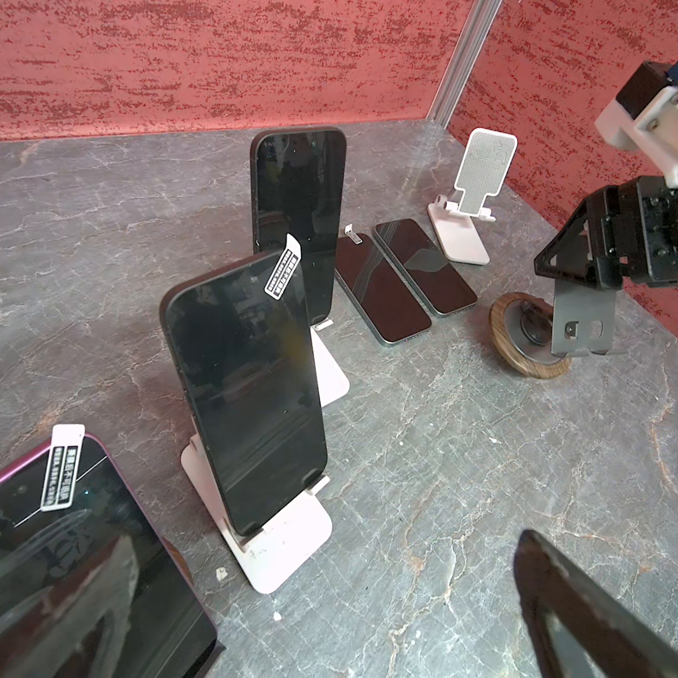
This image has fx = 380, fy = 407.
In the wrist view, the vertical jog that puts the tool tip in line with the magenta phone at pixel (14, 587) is five centimetres down.
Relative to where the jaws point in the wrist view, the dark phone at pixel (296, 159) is seven centimetres up.
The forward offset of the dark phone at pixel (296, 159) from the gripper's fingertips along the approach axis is twenty-one centimetres.
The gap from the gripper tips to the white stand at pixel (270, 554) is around nineteen centimetres.
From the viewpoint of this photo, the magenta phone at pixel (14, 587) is fourteen centimetres away.
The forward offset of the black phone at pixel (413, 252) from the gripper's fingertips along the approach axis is forty-one centimetres.
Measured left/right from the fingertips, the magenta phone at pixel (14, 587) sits eleven centimetres left.
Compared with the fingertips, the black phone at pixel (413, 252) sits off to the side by twelve centimetres right.
